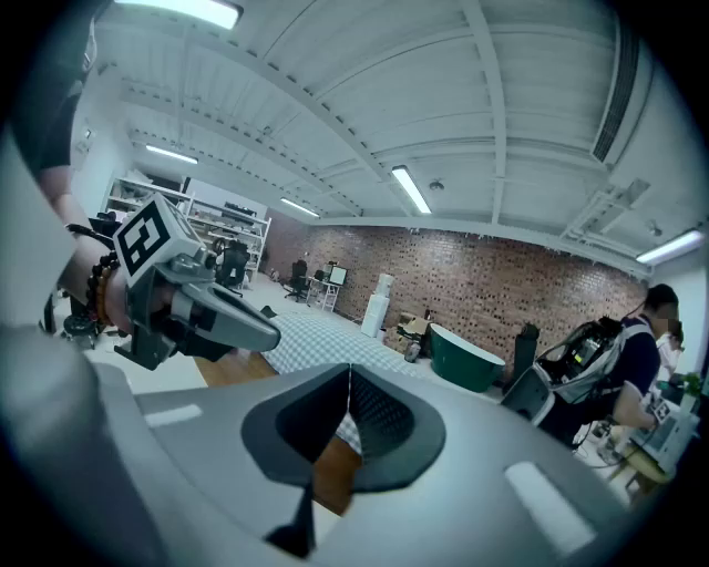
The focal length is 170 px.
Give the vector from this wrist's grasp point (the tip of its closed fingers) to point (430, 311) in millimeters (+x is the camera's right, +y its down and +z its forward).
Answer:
(1430, 510, 2933)

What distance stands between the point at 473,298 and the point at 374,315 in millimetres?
1884

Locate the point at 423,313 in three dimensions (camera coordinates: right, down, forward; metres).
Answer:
(1.324, 0.619, 3.128)

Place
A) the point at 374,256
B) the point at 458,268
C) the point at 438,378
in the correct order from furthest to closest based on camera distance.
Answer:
the point at 374,256, the point at 458,268, the point at 438,378

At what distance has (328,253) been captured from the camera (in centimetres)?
488.9

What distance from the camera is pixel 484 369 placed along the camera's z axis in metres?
1.869

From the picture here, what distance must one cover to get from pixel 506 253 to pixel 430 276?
5.028 feet

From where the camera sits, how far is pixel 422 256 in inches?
131.97

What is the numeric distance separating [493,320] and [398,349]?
1776mm

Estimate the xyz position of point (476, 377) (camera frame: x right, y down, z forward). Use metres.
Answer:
(1.729, 1.358, 1.909)

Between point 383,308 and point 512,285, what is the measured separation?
245.0cm

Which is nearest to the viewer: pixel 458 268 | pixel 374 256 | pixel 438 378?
pixel 438 378

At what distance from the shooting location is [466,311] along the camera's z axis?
106.06 inches

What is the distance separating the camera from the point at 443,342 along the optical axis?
2.306 m

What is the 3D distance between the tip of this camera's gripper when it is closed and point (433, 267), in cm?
347.3

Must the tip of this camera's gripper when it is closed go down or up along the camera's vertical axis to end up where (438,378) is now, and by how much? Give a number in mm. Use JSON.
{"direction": "down", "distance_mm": 1409}

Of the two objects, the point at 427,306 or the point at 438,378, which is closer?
the point at 438,378

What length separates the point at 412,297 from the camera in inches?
130.61

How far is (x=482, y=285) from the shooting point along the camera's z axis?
2618 mm

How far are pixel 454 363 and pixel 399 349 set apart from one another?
0.994 meters

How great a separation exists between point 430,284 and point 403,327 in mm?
1015

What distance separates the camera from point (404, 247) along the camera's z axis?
361.1cm

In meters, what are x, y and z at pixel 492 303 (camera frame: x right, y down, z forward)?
(2.392, 0.380, 2.464)

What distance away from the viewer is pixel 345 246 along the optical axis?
4.583 metres

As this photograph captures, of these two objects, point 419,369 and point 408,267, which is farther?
point 408,267

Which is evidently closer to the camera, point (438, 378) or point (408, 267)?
point (438, 378)
